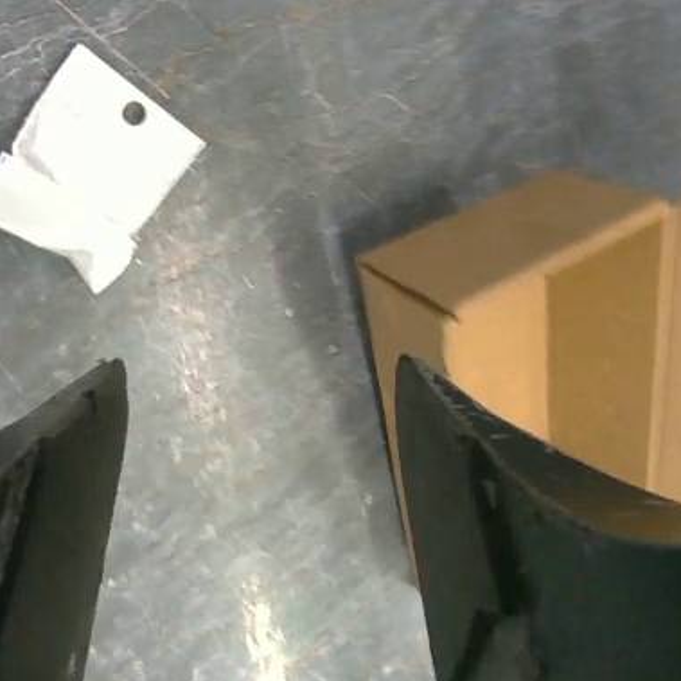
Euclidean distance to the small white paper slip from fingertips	4.7 inches
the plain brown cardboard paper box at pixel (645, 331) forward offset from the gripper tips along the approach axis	3.0 inches
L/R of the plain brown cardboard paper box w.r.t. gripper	Right
